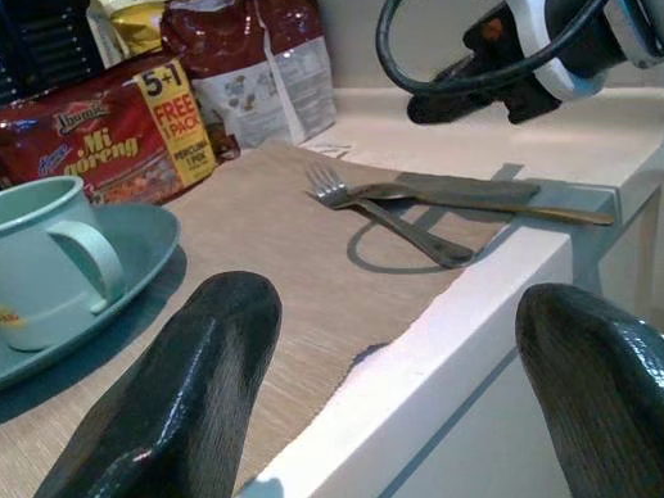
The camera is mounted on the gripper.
Going by depth from the camera, is the point at (x=623, y=208) the nearer one relative to the point at (x=61, y=155)?
=> yes
which is nearer, the point at (x=58, y=209) or the point at (x=534, y=340)
=> point at (x=534, y=340)
depth of the point at (x=662, y=98)
(Unit: millimetres) No need to be exact. Number only.
=> 377
Camera-to-point at (x=157, y=107) range, in millimetres? No need to be exact. Number only.
=> 498
So how far away from us is the point at (x=186, y=54) in this picture, in millimetres? No need to be exact. Number only.
=> 517
Any idea how far the point at (x=623, y=208) is from the point at (x=58, y=209), in millimetres? No need to be exact. Number only.
=> 361
